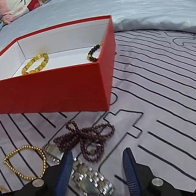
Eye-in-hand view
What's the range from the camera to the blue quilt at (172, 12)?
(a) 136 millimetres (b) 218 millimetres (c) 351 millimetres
c
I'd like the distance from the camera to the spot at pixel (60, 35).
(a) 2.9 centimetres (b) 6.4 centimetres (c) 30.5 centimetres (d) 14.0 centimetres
c
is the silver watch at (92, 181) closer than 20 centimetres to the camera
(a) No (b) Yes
b
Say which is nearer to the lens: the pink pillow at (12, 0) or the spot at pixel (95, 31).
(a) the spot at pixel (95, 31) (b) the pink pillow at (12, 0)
a
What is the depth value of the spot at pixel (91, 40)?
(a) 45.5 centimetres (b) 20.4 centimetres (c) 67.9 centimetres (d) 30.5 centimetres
d
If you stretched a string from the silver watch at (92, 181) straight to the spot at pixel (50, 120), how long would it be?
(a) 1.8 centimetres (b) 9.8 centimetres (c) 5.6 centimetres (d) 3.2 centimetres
b
